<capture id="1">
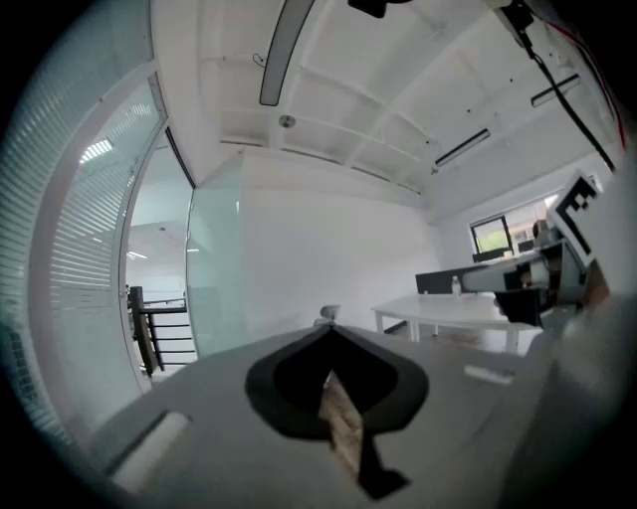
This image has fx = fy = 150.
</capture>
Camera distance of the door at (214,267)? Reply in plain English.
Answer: In this image, the depth of the door at (214,267) is roughly 1.27 m.
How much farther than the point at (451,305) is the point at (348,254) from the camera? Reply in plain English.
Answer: With the point at (451,305) set to zero depth, the point at (348,254) sits at 1.22 m.
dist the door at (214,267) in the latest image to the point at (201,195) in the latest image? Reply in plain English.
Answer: The direct distance between the door at (214,267) in the latest image and the point at (201,195) in the latest image works out to 0.75 m.
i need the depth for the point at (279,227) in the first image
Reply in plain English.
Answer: Measured from the camera, the point at (279,227) in the first image is 1.79 m away.
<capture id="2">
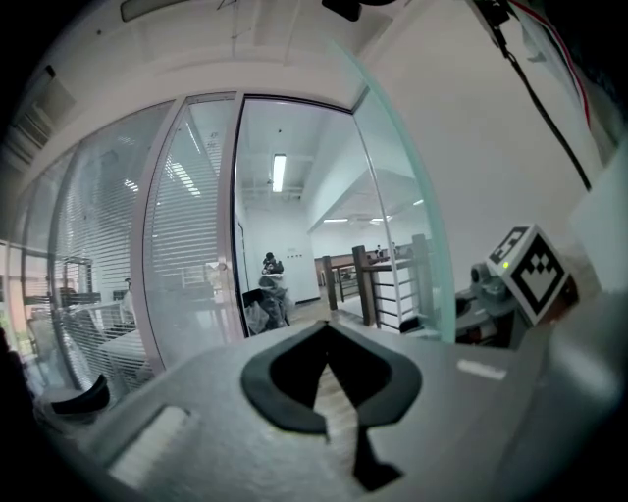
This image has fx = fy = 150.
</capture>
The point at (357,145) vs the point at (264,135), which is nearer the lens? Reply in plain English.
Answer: When the point at (357,145) and the point at (264,135) are compared by distance to the camera, the closer is the point at (357,145).
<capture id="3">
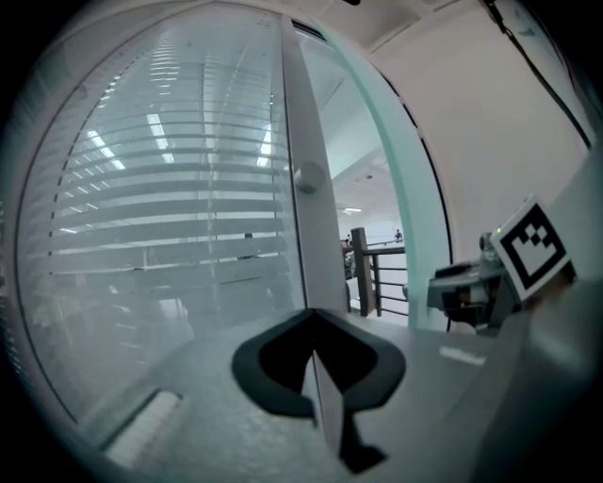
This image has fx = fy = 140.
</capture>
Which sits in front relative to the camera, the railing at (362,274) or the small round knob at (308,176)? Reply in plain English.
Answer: The railing at (362,274) and the small round knob at (308,176) differ in depth, and the closer of them is the small round knob.
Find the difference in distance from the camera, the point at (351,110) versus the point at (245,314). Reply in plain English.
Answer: The distance from the camera to the point at (351,110) minus the distance to the point at (245,314) comes out to 1.37 m.
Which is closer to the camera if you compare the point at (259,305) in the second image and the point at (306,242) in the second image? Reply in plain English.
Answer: Depth-wise, of the point at (259,305) in the second image and the point at (306,242) in the second image, the nearer is the point at (259,305) in the second image.
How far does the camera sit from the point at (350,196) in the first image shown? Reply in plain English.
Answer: Looking through the camera, the point at (350,196) in the first image shown is about 2.32 m away.
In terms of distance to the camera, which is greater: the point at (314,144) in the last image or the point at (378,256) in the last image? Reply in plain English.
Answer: Seen from the camera, of the point at (314,144) in the last image and the point at (378,256) in the last image the further one is the point at (378,256) in the last image.
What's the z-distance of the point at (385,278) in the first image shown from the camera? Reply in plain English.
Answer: The camera sees the point at (385,278) in the first image shown at a depth of 2.27 m.
